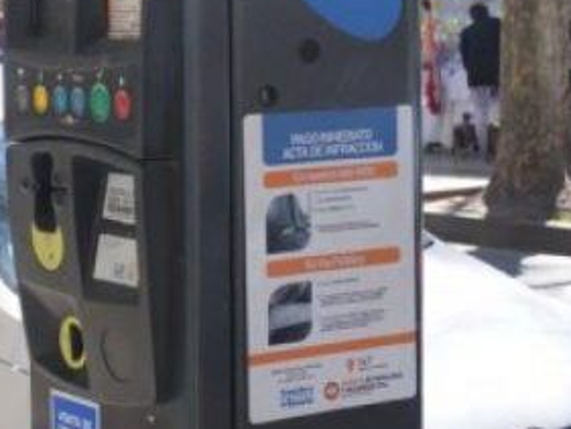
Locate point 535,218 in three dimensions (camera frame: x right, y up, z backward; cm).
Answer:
(195, -3, -1404)

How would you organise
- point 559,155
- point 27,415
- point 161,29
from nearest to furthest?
1. point 161,29
2. point 27,415
3. point 559,155

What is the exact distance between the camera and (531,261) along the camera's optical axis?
13083mm

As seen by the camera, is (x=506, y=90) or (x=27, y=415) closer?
(x=27, y=415)

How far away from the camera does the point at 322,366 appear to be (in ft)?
11.1

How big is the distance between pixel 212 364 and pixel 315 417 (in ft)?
0.88

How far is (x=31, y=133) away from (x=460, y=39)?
55.2 ft

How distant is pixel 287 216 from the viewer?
10.8 ft

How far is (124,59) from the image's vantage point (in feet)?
10.3

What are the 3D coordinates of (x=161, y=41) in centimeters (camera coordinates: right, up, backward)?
(-22, 31, -311)

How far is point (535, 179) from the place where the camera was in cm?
1448

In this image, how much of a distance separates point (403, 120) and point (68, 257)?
699 mm

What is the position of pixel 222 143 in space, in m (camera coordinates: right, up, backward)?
(-0.11, 0.13, -3.17)

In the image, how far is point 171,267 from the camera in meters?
3.18

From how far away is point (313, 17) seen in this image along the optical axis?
10.8 feet

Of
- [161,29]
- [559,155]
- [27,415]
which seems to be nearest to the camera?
[161,29]

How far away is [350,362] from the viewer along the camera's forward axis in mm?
3426

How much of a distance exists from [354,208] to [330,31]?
1.12 ft

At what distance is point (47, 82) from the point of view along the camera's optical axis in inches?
131

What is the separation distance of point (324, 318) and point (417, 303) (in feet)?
0.81

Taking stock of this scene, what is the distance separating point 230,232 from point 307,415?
1.32ft

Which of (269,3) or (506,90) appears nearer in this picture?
(269,3)
